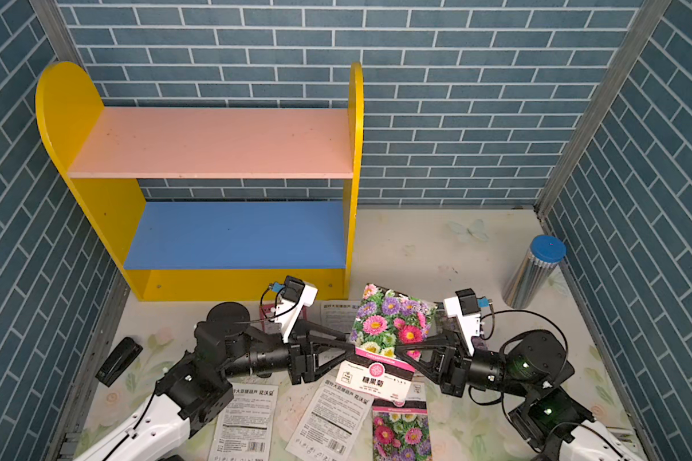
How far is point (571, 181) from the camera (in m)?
1.148
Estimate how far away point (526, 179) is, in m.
1.207
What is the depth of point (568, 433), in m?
0.554
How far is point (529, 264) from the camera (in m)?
0.912
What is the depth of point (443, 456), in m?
0.813
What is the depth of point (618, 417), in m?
0.866
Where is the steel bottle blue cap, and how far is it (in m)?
(536, 266), 0.901 m
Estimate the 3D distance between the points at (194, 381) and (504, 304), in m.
0.768
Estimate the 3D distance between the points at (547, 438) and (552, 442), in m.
0.007
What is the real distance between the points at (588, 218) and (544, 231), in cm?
18.9
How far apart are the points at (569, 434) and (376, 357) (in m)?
0.273
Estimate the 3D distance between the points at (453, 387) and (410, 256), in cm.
56.0
